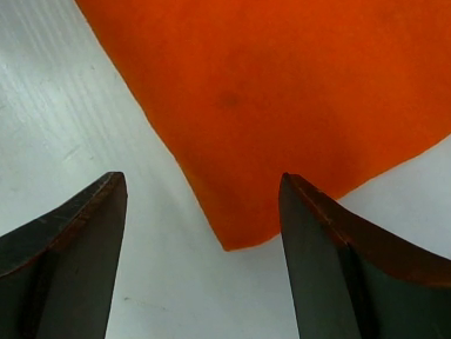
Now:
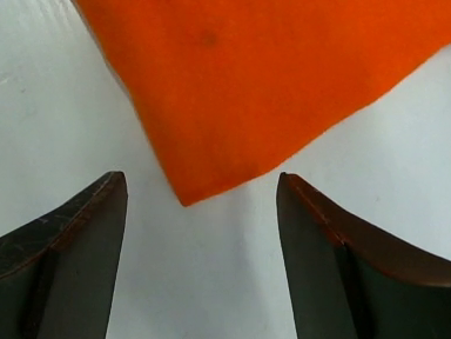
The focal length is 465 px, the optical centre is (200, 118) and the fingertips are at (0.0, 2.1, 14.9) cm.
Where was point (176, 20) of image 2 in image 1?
[198, 86]
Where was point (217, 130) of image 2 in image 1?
[246, 184]
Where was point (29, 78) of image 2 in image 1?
[97, 147]
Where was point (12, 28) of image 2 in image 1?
[82, 107]
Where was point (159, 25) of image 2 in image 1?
[183, 91]
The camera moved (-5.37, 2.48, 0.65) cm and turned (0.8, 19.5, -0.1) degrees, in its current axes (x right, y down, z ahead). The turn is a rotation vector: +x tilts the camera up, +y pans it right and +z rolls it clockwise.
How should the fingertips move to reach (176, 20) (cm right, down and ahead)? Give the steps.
Same point in image 1: (198, 86)
Lens distortion: small
Corrected for the turn = (198, 86) rotated by (-0.8, -19.5, 0.1) degrees = (33, 91)
Parallax in x = 33 - 176 = -143 px
Pixels from centre = 33 - 200 = -167 px
Depth = (focal length * move right - pixels from centre * move ahead) / parallax = (465 * (-5.37) - (-167) * 0.65) / (-143) = (-2497.05 - (-108.55)) / (-143) = -2388.5 / (-143) = 16.7 cm
Right of the camera = (x - centre x) * depth / focal length = (176 - 200) * 16.7 / 465 = -0.9 cm
Down from the camera = (y - centre y) * depth / focal length = (20 - 118) * 16.7 / 465 = -3.5 cm
From the fingertips = (right, down, depth) - fingertips = (-0.9, -3.5, 16.7) - (0.0, 2.1, 14.9) = (-0.9, -5.6, 1.8) cm
Would closing now pinch that exact spot? no
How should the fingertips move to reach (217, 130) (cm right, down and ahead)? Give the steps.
Same point in image 1: (246, 184)
Lens distortion: small
Corrected for the turn = (246, 184) rotated by (-0.8, -19.5, 0.1) degrees = (85, 192)
Parallax in x = 85 - 217 = -132 px
Pixels from centre = 85 - 200 = -115 px
Depth = (focal length * move right - pixels from centre * move ahead) / parallax = (465 * (-5.37) - (-115) * 0.65) / (-132) = (-2497.05 - (-74.75)) / (-132) = -2422.3 / (-132) = 18.4 cm
Right of the camera = (x - centre x) * depth / focal length = (217 - 200) * 18.4 / 465 = 0.7 cm
Down from the camera = (y - centre y) * depth / focal length = (130 - 118) * 18.4 / 465 = 0.5 cm
From the fingertips = (right, down, depth) - fingertips = (0.7, 0.5, 18.4) - (0.0, 2.1, 14.9) = (0.7, -1.6, 3.5) cm
Would closing now pinch that exact spot? no
